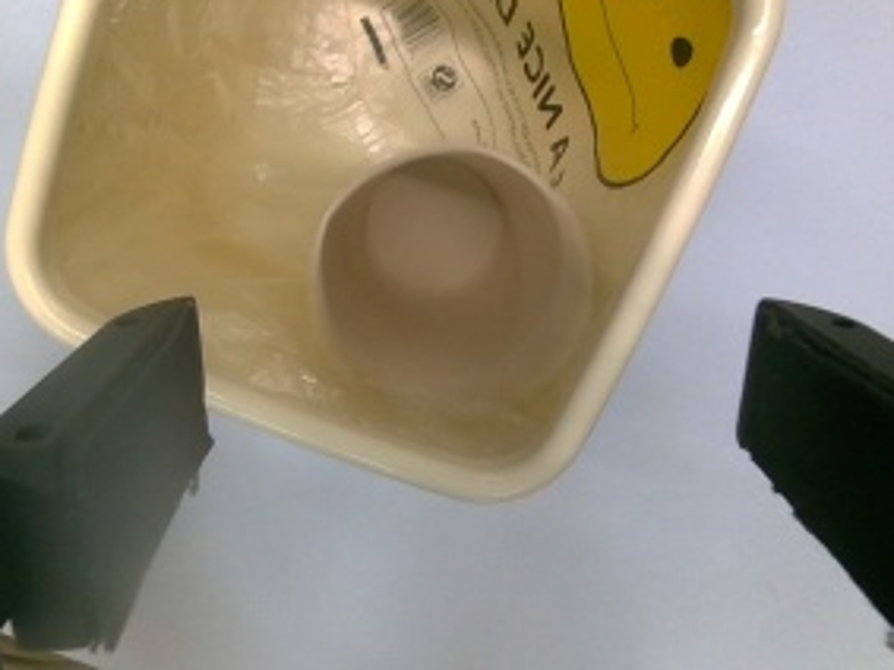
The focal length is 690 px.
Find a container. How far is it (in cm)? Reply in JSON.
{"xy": [285, 45], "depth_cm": 28.9}
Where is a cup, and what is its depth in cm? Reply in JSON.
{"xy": [450, 254], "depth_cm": 28.6}
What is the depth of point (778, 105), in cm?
30.1
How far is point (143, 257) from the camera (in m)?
0.219
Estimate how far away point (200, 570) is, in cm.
35.0
